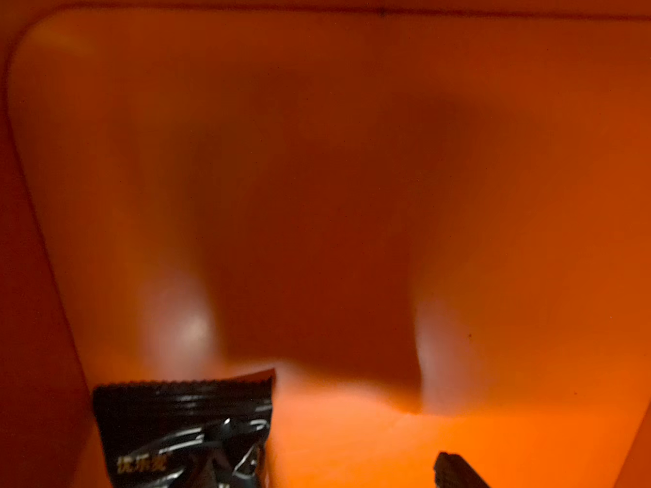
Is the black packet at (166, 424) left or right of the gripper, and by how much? 4.6 cm to the left.
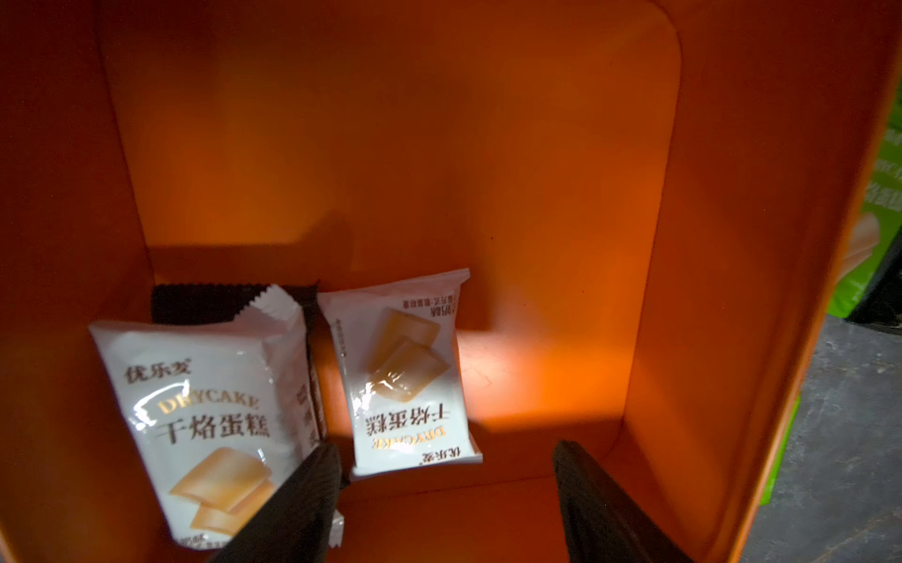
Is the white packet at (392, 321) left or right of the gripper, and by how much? 1.8 cm to the left.
